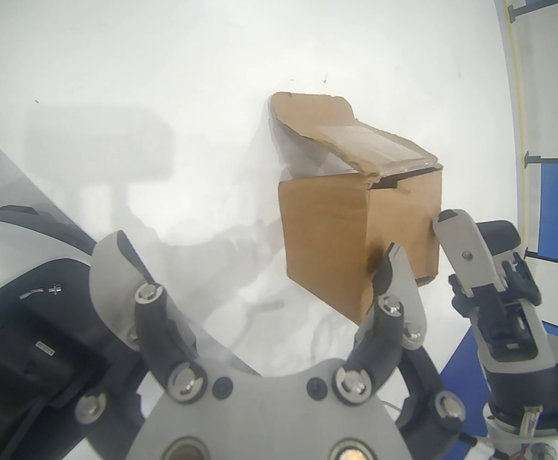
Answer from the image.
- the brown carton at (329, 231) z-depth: 13.5 cm
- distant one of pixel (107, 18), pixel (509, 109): pixel (509, 109)
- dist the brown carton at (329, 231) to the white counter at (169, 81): 12.8 cm
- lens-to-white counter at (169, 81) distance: 12.5 cm
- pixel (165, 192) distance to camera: 13.4 cm
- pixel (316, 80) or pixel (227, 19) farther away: pixel (316, 80)
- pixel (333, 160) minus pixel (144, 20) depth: 8.4 cm
